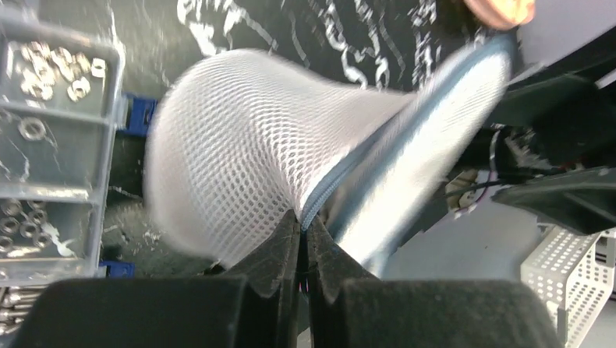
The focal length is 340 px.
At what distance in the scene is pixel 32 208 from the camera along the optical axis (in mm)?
223

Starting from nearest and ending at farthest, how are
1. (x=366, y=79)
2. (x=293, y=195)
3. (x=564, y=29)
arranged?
(x=293, y=195) → (x=366, y=79) → (x=564, y=29)

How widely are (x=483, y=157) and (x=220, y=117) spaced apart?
408 mm

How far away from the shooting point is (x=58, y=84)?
223 millimetres

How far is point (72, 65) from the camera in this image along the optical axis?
22.6 cm

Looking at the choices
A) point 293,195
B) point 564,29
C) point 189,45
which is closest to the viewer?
point 293,195

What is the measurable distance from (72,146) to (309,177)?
0.202 meters

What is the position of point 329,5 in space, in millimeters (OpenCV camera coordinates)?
(22, -173, 345)

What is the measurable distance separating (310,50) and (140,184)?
0.203 metres

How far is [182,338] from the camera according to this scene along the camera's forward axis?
3.0cm

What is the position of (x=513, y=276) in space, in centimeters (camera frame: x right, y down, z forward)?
(40.6, 20.3, 65.5)

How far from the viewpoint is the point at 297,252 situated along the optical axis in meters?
0.108

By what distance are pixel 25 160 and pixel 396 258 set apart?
400 millimetres

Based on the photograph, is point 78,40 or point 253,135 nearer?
point 253,135

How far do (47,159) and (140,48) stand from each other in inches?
4.04

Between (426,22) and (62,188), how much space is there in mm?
430

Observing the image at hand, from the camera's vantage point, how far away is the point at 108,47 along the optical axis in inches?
9.43

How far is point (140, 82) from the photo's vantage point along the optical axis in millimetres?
255

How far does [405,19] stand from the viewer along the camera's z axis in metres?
0.409

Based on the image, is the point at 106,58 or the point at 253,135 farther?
the point at 106,58

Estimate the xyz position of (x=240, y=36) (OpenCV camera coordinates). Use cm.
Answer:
(-5.9, -12.0, 29.6)

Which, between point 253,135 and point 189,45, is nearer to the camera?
point 253,135

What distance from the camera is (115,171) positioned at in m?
0.252
